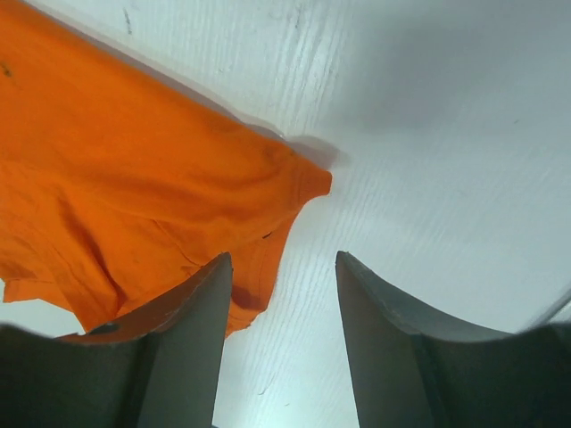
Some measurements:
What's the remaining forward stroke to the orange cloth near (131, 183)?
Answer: about 0.097 metres
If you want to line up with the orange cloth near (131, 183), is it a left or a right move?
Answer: left
